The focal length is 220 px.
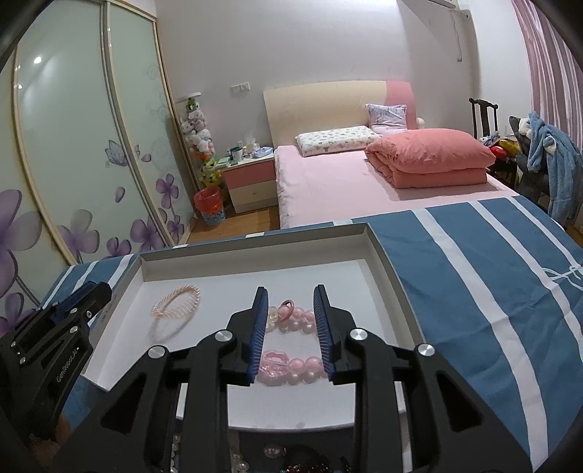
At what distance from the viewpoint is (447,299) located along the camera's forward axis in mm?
180

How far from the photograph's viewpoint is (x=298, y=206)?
1.047m

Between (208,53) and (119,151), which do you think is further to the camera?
(208,53)

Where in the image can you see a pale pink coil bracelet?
(177, 302)

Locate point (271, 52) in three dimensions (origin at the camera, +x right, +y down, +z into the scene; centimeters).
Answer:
(-17.5, -165.9, 152.1)

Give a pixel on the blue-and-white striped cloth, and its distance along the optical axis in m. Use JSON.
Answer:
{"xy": [456, 262], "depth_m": 0.216}

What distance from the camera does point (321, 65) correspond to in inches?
63.52

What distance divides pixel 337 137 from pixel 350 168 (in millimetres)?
482

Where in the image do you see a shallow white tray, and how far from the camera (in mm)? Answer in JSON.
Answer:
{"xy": [255, 267], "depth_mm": 271}

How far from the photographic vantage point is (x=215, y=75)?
1595 mm

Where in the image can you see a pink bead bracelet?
(292, 318)

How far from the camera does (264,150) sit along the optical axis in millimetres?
1861

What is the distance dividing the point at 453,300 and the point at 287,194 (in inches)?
40.97

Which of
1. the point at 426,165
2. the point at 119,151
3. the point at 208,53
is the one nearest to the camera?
the point at 426,165

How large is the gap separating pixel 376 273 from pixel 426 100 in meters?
2.553

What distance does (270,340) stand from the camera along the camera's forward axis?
18.7 cm

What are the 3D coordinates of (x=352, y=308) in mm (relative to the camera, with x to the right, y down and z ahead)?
(59, 69, 201)

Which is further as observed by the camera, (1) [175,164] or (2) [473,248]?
(1) [175,164]

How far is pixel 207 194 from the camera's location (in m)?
1.934

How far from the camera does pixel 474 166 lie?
2.884 feet

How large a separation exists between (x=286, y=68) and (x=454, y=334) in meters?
2.192
